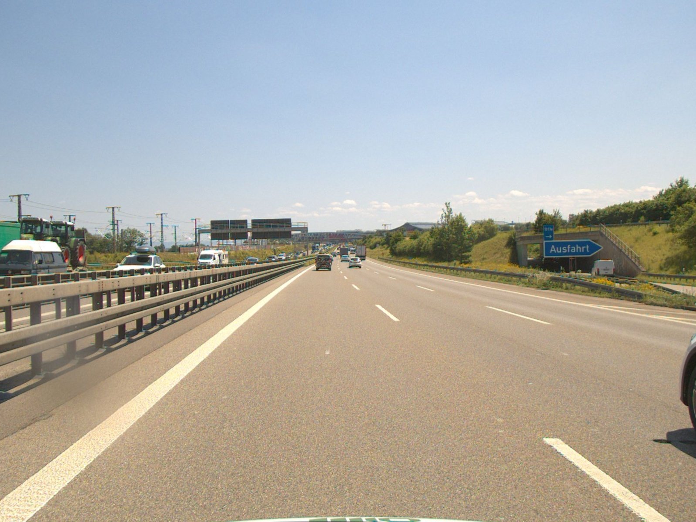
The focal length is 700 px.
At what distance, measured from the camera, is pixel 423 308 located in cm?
2167

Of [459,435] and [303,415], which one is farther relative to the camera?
[303,415]

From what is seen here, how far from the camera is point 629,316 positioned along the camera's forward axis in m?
19.5

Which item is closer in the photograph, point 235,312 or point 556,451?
point 556,451

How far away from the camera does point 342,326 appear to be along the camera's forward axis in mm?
15799

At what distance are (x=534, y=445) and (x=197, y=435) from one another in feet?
9.34

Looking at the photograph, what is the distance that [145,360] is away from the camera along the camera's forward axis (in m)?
10.2

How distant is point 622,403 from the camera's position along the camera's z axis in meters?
7.60

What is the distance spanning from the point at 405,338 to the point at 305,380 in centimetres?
499

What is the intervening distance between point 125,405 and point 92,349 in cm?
463

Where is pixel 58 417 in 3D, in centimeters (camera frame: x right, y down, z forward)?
(-272, 140, 652)

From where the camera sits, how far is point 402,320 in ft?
57.7

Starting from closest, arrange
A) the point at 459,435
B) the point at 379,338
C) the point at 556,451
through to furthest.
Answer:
the point at 556,451
the point at 459,435
the point at 379,338

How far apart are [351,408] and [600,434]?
94.1 inches

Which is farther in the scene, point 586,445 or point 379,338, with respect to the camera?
point 379,338

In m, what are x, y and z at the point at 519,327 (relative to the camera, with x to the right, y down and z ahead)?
(3.89, 1.44, 16.13)

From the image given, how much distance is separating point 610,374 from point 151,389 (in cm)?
596

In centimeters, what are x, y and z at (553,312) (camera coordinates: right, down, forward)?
(601, 144, 2073)

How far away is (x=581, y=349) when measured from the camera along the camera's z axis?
1222cm

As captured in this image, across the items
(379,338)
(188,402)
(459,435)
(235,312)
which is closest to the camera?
(459,435)

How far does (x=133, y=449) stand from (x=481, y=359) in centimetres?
649

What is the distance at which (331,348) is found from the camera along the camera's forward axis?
12027mm

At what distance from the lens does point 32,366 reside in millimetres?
9785
